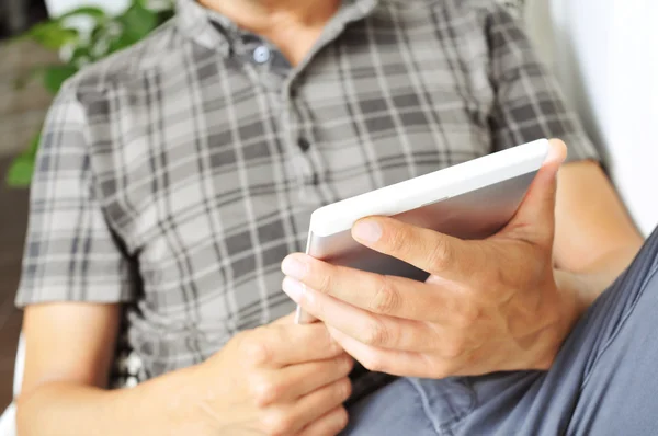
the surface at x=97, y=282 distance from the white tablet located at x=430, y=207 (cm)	28.9
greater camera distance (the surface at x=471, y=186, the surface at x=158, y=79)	surface at x=158, y=79
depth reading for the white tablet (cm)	47.9
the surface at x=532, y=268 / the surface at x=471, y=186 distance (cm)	9.0
